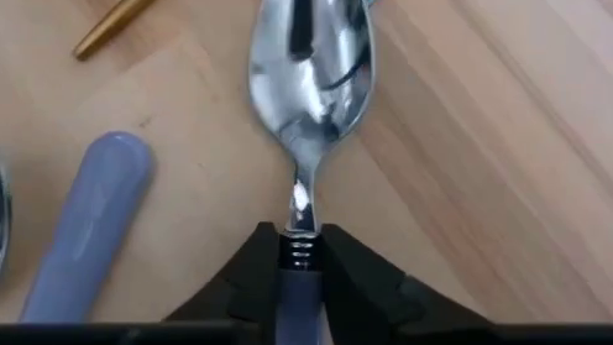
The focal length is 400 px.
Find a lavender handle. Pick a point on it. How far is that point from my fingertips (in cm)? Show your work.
Where the fingertips would meet: at (305, 238), depth ≈ 10.9 cm
Lavender handle: at (85, 236), depth ≈ 10.4 cm
Ahead = object depth − fingertip depth = 10.4 − 10.9 = -0.5 cm
Right of the fingertips ≈ -5.7 cm
Down from the fingertips ≈ -0.1 cm
Total distance = √(ahead² + right² + down²) = √((-0.5)² + (-5.7)² + (-0.1)²) = 5.7 cm
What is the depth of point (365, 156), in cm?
11.0
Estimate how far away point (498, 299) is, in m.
0.11
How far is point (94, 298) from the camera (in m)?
0.11
